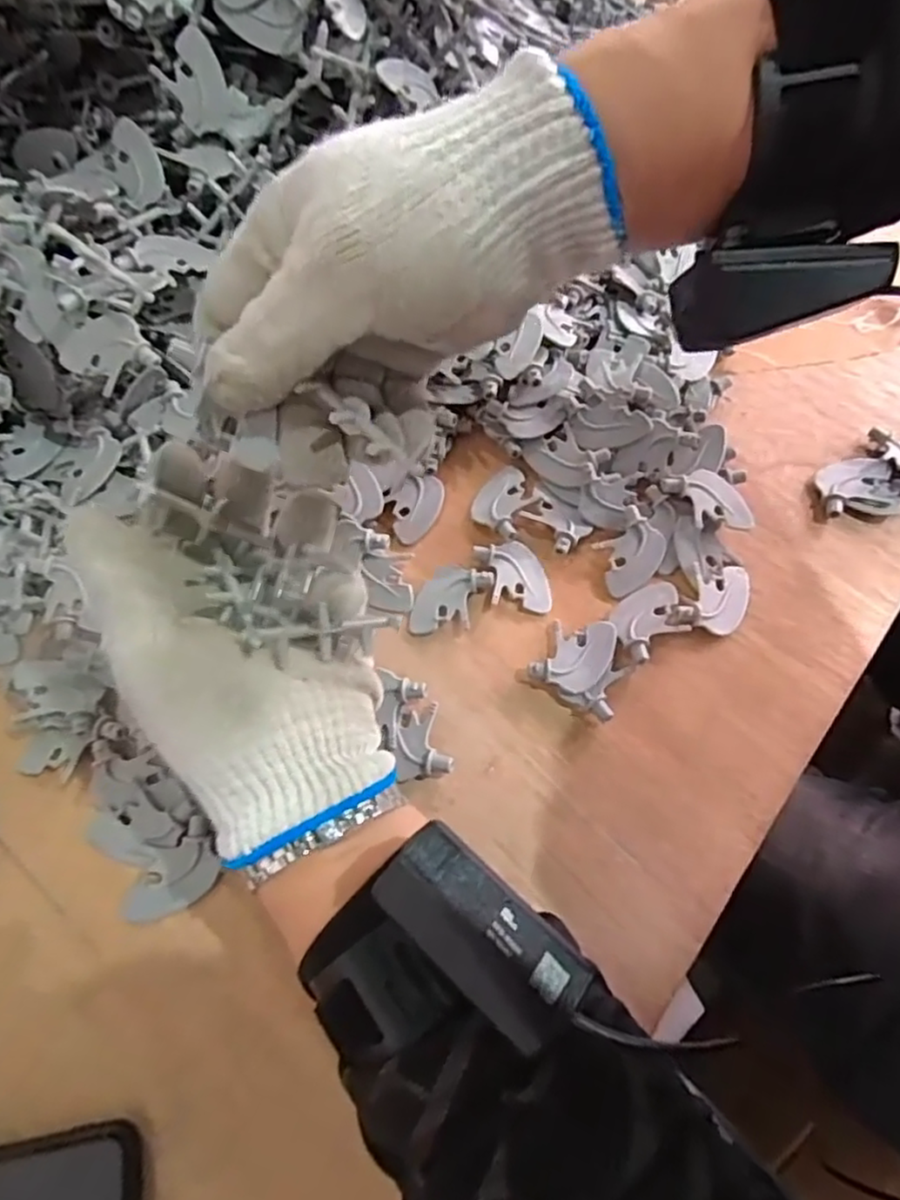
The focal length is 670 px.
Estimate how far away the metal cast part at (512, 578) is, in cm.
35.6
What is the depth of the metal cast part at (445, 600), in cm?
35.0
